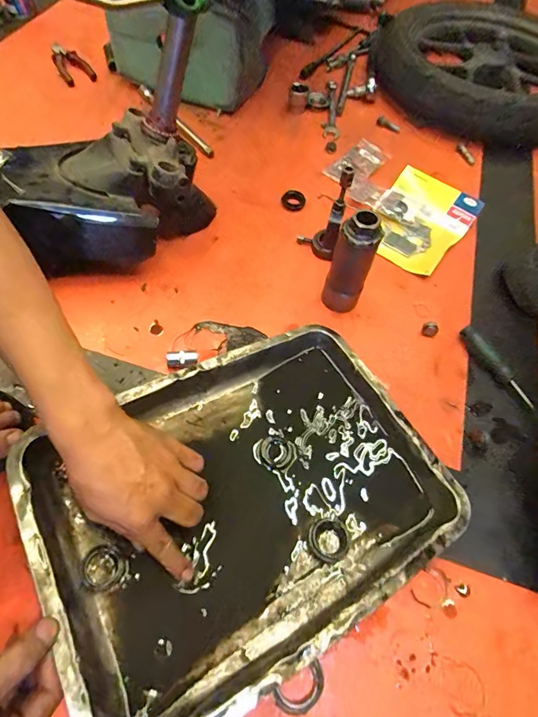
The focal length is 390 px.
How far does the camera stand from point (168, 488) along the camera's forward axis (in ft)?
1.104

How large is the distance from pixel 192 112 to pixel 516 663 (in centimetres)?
100.0

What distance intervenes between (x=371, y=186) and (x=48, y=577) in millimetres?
726

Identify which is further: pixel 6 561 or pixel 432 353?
pixel 432 353

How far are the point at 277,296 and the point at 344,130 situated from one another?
598 mm

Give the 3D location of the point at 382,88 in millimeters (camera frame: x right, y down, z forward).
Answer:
(245, -582, 840)

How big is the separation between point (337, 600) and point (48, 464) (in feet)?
0.998

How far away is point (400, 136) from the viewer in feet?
2.802

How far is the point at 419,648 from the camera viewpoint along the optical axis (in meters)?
0.380

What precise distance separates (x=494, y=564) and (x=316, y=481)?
0.211 metres

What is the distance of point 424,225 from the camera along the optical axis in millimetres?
687

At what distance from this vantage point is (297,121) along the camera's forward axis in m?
0.817

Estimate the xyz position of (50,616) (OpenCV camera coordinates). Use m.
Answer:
(-0.163, 0.192, 0.290)

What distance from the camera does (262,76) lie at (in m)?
0.775

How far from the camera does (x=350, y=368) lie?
19.40 inches

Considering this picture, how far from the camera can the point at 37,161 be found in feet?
1.761

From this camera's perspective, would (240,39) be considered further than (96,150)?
Yes

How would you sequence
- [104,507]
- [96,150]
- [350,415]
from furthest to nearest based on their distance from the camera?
1. [96,150]
2. [350,415]
3. [104,507]

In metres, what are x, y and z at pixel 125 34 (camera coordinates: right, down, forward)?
(-0.289, -0.655, 0.787)

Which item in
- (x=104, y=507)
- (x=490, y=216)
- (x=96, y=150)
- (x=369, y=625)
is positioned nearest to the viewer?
(x=104, y=507)

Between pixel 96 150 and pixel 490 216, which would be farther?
pixel 490 216

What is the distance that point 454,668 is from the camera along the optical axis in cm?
37.4

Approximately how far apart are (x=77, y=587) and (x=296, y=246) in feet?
1.763
